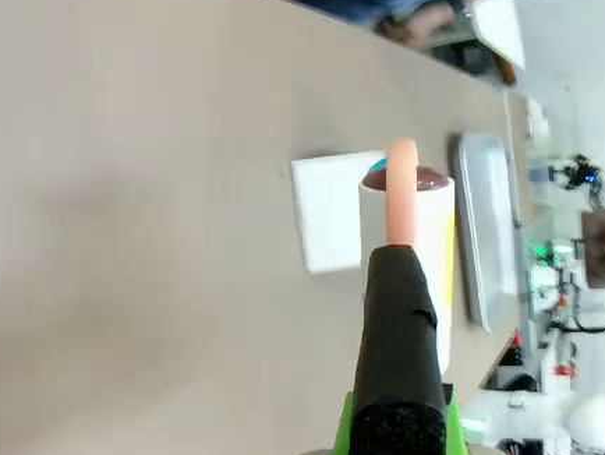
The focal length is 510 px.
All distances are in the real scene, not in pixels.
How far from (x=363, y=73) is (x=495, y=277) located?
586 millimetres

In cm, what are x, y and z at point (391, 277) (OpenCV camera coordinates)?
(2.6, 1.4, 14.5)

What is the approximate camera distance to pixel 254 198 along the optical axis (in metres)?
0.411

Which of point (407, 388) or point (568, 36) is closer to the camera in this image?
point (407, 388)

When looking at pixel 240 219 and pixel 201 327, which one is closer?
pixel 201 327

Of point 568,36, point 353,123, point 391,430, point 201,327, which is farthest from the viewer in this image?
point 568,36

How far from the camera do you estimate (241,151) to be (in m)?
0.404

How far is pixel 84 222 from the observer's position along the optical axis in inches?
11.22

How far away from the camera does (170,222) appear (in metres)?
0.340

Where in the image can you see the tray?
(487, 228)

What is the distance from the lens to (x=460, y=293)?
2.635 ft

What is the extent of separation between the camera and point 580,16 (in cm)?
315.9

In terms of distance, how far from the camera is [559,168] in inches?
85.51

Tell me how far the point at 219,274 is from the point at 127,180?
0.102 metres

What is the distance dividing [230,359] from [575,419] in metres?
0.896

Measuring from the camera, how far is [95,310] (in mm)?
286

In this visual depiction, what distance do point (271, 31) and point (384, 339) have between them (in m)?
0.391

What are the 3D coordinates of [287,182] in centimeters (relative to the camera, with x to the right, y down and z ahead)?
(-1.3, -4.0, 44.8)
